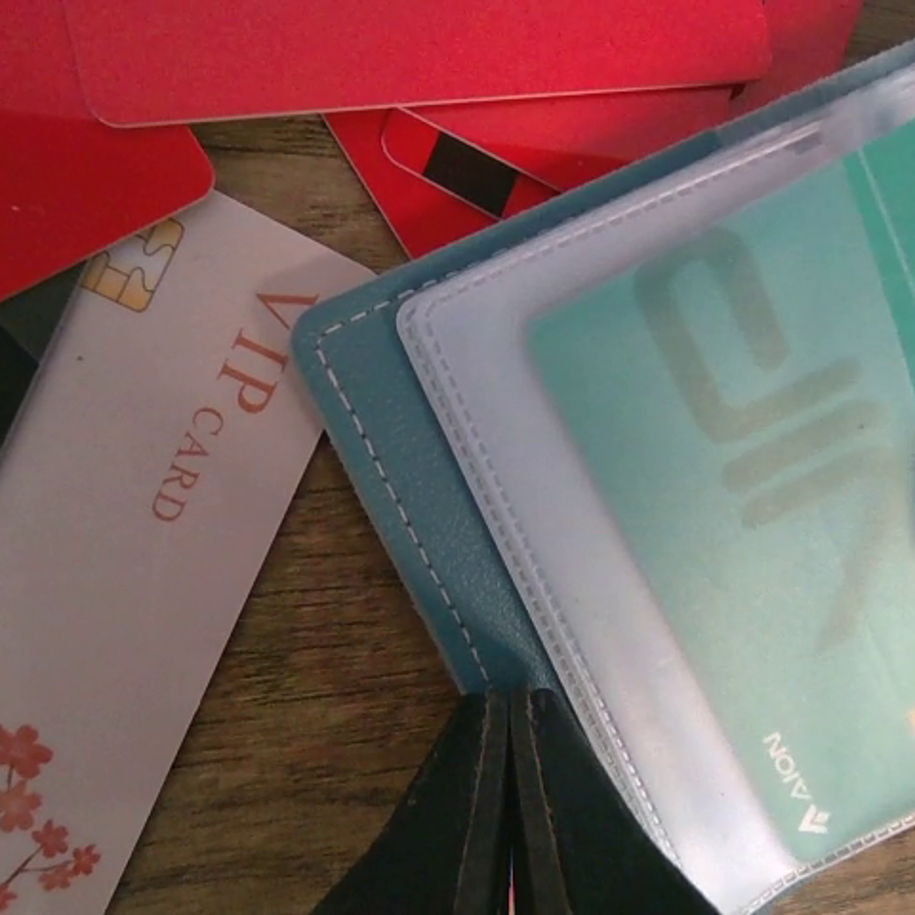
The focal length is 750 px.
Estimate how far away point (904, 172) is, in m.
0.083
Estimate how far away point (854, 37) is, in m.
0.112
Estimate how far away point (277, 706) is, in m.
0.090
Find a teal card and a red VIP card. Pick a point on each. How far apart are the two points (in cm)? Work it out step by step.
Teal card: at (774, 391), depth ≈ 8.9 cm
Red VIP card: at (161, 61), depth ≈ 8.1 cm
Gap across the image ≈ 7.8 cm
Depth gap = 8.9 - 8.1 = 0.8 cm
Total distance = √(gap across the image² + depth gap²) = √(7.8² + 0.8²) = 7.8 cm
